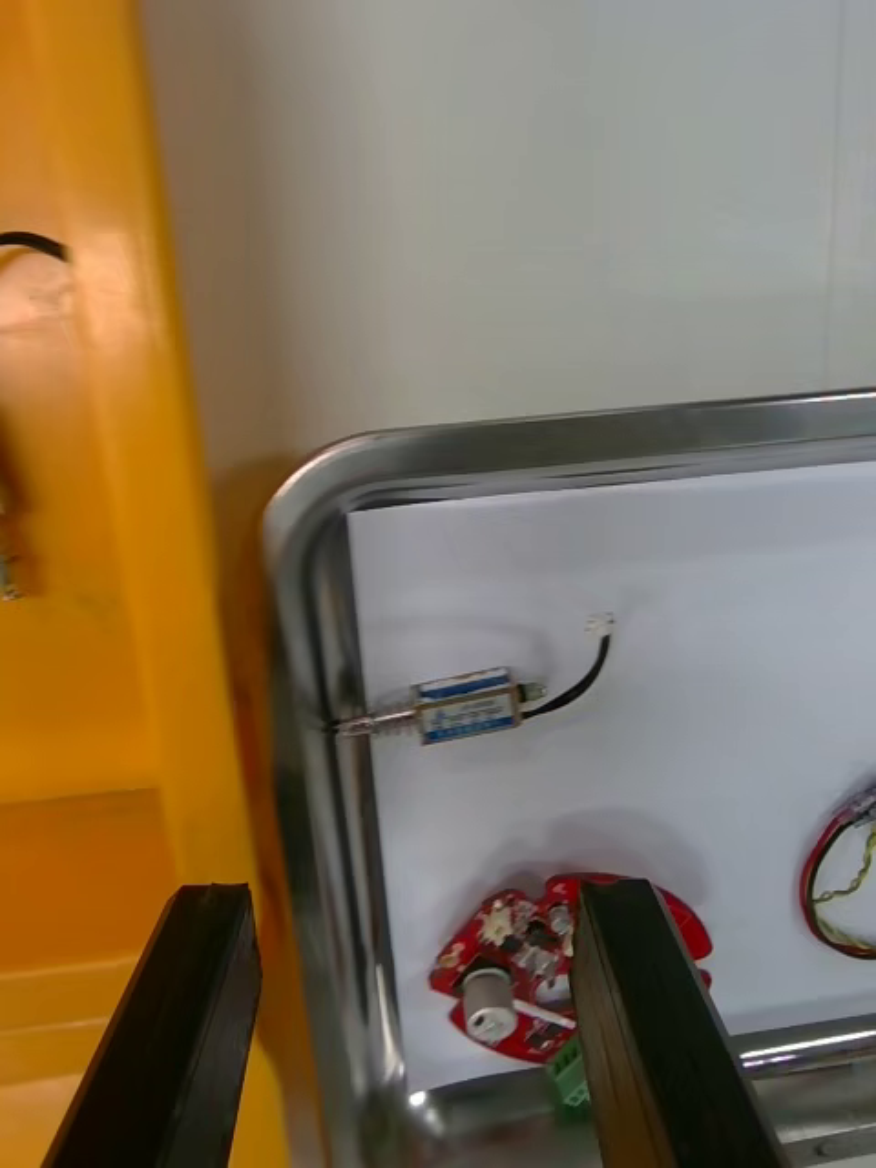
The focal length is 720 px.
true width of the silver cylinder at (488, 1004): 1.5 centimetres
